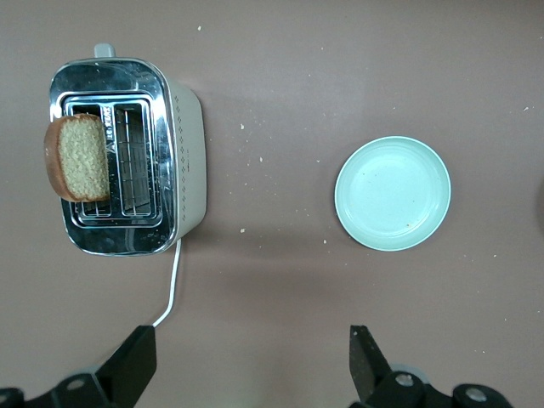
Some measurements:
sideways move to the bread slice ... 221 mm left
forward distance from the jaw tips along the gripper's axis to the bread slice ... 223 mm
